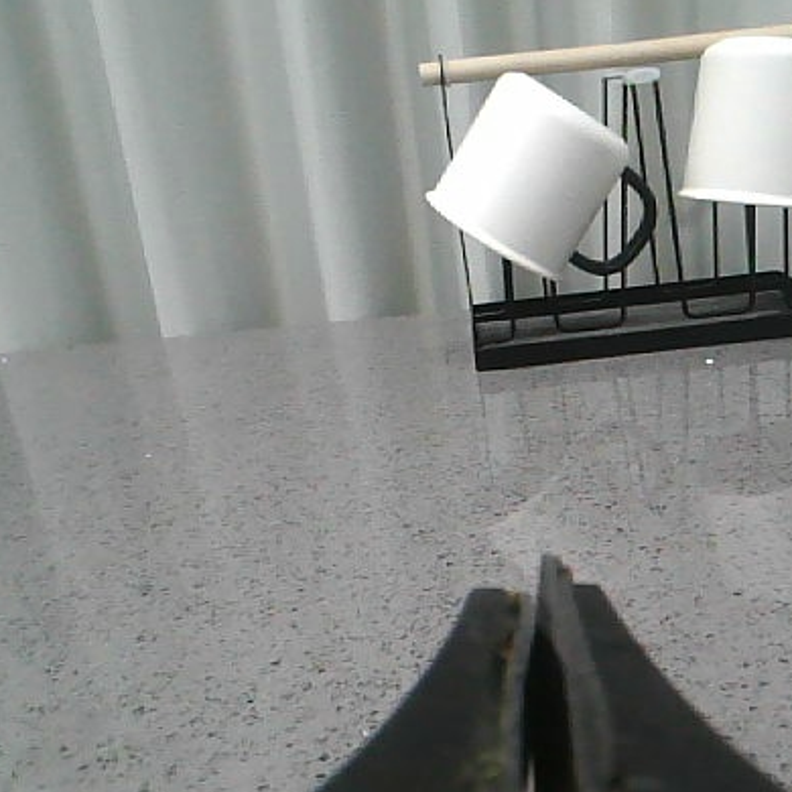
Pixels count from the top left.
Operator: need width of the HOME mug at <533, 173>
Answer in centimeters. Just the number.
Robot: 8.5
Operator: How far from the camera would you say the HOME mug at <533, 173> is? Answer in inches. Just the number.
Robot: 21.3
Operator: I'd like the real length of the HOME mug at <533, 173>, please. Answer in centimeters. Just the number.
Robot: 12.5
